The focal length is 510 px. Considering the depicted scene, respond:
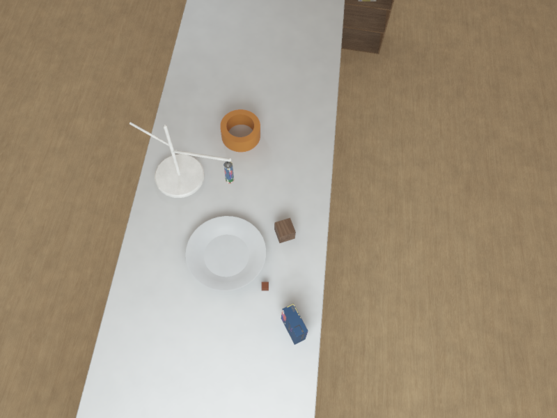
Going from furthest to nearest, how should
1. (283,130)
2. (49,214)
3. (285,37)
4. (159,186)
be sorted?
1. (49,214)
2. (285,37)
3. (283,130)
4. (159,186)

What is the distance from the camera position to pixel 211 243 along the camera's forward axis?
50.66 inches

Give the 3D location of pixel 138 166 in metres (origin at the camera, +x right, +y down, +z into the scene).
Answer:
(-0.605, -0.186, 2.212)

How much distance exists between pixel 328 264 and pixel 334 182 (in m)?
0.38

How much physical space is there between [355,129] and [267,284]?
50.57 inches

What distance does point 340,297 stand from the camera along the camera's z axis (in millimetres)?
1976

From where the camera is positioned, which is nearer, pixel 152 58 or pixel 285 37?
pixel 285 37

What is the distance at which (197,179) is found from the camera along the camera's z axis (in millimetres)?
1356

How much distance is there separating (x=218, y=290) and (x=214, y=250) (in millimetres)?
113

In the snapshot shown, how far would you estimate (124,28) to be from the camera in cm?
256.2

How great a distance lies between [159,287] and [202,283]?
0.354 feet

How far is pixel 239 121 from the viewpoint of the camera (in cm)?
144.1

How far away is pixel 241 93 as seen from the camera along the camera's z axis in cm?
150.5

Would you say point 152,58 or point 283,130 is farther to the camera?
point 152,58

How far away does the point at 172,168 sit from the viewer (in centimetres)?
136.8

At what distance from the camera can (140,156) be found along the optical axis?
2234 millimetres

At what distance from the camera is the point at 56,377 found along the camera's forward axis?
5.964 ft

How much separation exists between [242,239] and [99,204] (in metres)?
1.06

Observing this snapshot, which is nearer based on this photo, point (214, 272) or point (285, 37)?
point (214, 272)

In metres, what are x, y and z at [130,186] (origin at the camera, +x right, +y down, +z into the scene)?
(-0.628, -0.096, 2.167)

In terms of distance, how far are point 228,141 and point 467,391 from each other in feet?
4.11

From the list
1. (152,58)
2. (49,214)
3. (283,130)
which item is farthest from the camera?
(152,58)

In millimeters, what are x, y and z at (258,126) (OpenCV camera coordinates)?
(-54, -226, 1396)
